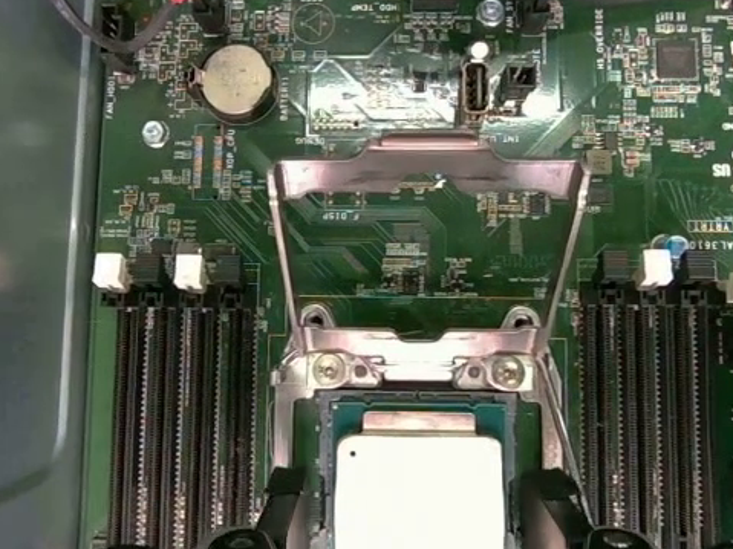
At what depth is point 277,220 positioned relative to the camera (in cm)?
16.4

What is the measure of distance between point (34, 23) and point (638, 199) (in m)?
0.160

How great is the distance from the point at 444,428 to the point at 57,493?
101 millimetres

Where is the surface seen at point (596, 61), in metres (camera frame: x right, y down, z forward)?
(0.064, -0.060, 0.165)

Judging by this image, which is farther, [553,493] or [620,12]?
[620,12]

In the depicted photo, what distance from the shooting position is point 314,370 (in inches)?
6.23

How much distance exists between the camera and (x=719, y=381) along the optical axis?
0.494ft

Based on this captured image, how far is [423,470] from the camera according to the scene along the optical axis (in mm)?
153

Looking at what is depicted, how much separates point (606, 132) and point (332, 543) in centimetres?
13.1

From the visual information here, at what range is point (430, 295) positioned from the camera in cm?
16.4

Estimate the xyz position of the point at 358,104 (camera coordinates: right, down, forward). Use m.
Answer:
(-0.002, -0.048, 0.168)

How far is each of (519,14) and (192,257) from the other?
0.111 meters

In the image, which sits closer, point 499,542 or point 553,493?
point 553,493

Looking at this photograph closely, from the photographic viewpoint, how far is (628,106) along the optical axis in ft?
0.538

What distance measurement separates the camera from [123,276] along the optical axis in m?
0.153

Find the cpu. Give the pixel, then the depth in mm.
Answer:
(418,505), 153 mm

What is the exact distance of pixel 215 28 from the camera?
0.551 ft
